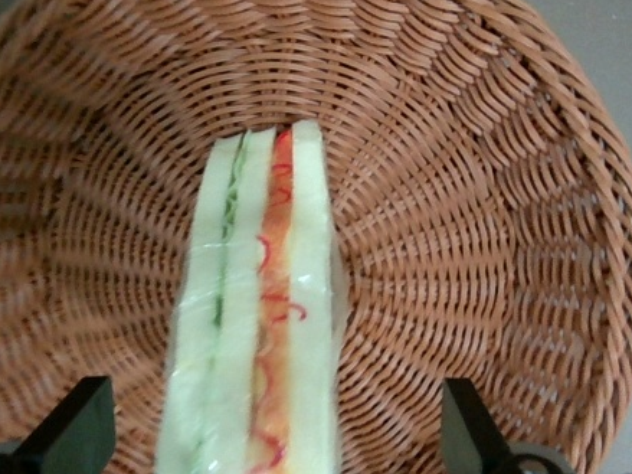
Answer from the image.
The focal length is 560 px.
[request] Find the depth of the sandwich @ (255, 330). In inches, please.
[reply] Around 6.9 in.
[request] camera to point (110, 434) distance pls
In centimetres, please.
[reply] Around 15.1 cm.
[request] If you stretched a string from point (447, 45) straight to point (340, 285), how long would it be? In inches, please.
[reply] Around 4.1 in.
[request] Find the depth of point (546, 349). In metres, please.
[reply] Around 0.239 m.
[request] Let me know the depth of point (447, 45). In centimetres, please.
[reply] Around 22.0 cm.
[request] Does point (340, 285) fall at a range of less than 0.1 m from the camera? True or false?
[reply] False.
